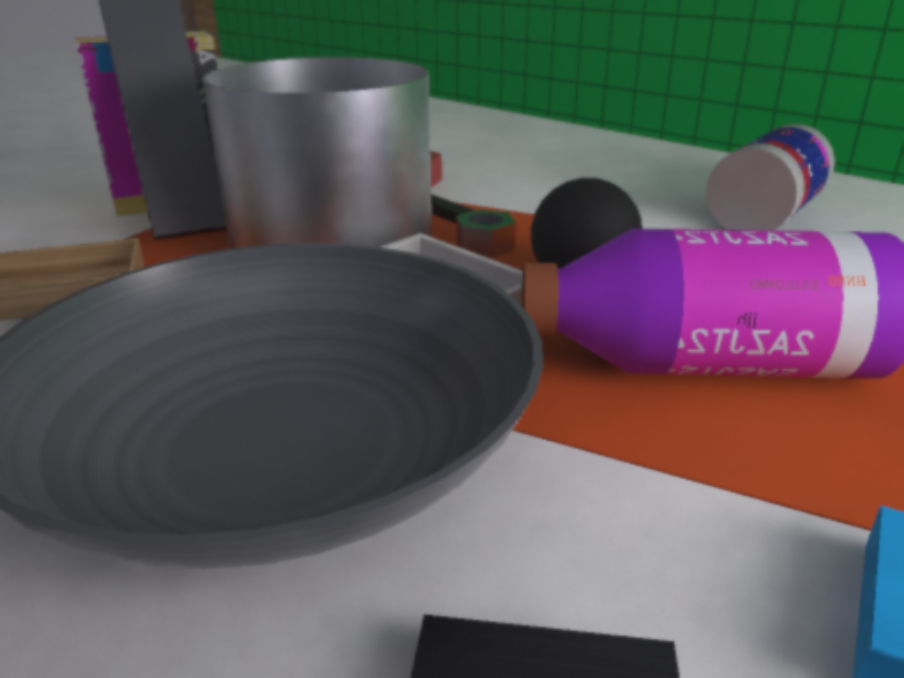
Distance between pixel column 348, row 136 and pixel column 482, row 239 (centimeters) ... 10.0
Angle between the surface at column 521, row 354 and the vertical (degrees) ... 25
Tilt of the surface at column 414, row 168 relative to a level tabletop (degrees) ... 90
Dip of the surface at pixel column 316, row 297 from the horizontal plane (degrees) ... 47
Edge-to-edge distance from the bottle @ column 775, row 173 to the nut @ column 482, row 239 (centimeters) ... 12.8
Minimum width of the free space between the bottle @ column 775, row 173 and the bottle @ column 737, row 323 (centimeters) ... 12.0
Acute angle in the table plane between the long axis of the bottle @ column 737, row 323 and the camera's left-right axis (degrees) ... 3
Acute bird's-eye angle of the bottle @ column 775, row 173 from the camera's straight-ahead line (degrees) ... 39
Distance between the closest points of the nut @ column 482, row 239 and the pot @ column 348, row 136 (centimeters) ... 1.5
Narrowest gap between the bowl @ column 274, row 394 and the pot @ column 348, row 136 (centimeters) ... 5.5
